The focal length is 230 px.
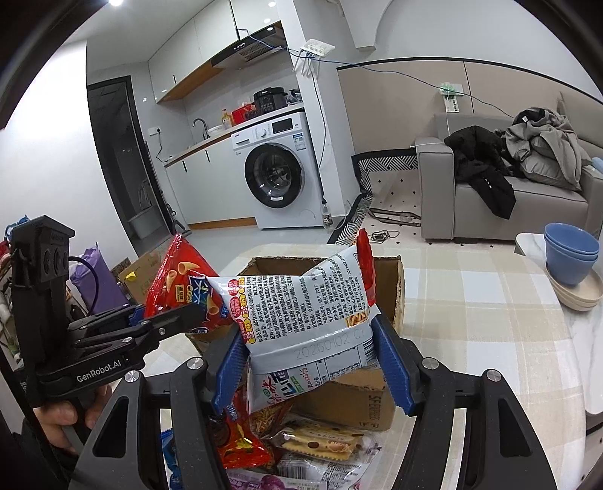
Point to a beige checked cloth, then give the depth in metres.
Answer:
(471, 302), 0.301 metres

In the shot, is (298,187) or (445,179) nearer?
(445,179)

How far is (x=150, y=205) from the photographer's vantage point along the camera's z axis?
2886 millimetres

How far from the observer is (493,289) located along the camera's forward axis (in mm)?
305

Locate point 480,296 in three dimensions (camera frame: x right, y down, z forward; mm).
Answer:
(276, 58, 304)

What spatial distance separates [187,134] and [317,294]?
132.56 inches

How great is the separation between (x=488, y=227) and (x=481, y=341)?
1.185 meters

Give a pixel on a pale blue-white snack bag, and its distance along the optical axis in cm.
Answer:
[302,305], 10.3 cm

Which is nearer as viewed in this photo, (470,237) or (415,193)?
(470,237)

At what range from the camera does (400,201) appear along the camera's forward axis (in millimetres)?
1970

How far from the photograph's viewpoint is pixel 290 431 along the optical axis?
0.175m

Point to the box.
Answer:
(396,281)

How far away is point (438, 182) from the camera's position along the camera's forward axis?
110.1cm

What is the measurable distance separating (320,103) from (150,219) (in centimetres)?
315.5

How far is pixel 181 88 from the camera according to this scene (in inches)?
72.25

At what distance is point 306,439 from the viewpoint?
162 millimetres

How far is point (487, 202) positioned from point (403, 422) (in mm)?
1246

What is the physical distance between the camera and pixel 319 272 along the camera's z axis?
0.107 meters

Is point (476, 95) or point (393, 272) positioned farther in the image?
point (476, 95)

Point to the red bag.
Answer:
(181, 279)

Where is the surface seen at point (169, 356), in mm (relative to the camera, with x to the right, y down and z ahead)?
(-265, 175, 344)
